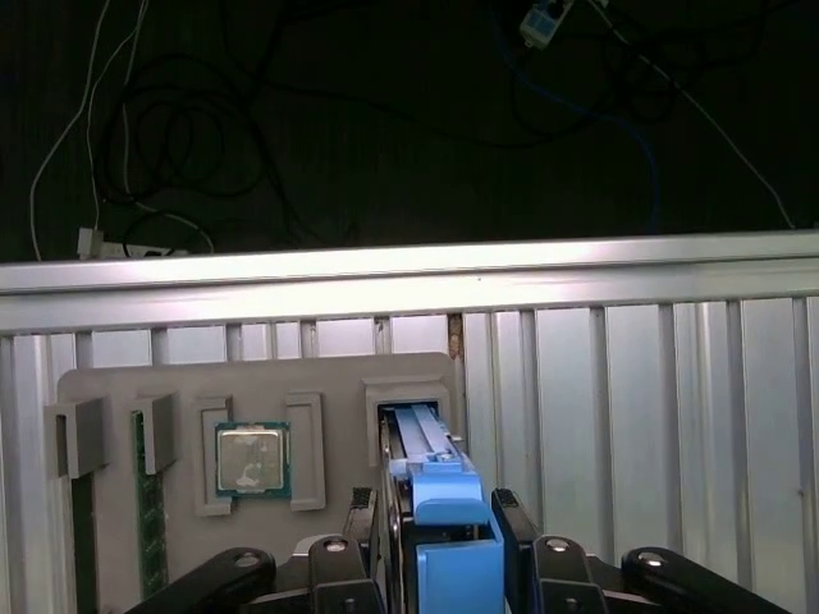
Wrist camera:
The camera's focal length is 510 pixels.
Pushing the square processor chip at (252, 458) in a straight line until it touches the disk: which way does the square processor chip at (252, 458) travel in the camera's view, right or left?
right

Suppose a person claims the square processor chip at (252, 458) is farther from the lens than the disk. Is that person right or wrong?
right

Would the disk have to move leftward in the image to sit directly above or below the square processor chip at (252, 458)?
yes

